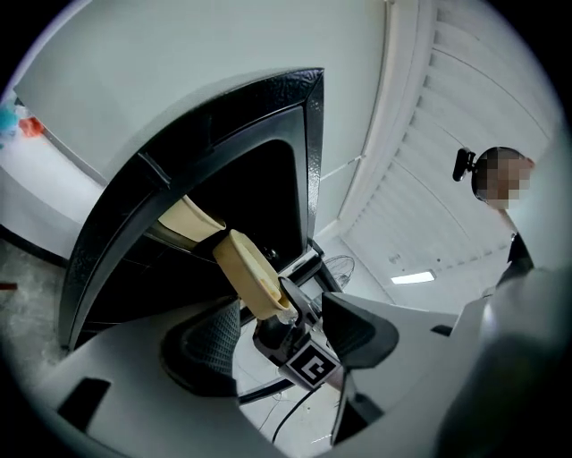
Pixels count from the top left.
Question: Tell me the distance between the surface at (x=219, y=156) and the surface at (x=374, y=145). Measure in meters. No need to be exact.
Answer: 1.90 meters

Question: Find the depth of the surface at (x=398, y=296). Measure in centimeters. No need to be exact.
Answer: About 263 centimeters.

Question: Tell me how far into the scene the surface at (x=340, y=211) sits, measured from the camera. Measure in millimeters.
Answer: Its depth is about 2726 millimeters.

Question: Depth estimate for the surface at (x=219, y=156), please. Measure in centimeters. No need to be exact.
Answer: Around 7 centimeters.

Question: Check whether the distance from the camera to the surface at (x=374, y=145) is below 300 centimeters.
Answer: Yes

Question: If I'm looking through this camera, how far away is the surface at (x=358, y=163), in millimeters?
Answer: 1603 millimeters or so.

